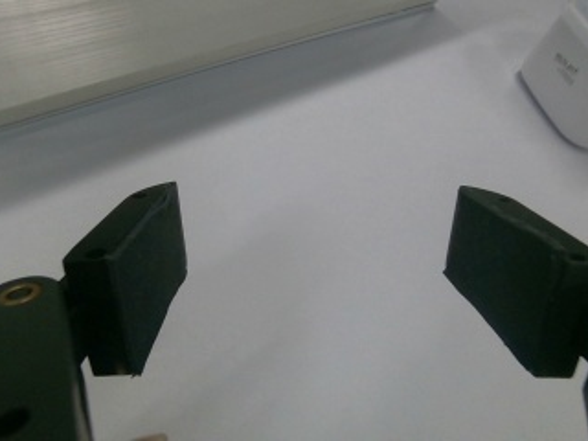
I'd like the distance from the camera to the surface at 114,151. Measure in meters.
0.209
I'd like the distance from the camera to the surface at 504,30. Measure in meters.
0.395
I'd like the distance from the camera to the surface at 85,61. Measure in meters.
0.219
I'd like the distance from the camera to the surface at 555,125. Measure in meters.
0.325
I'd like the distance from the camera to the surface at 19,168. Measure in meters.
0.191
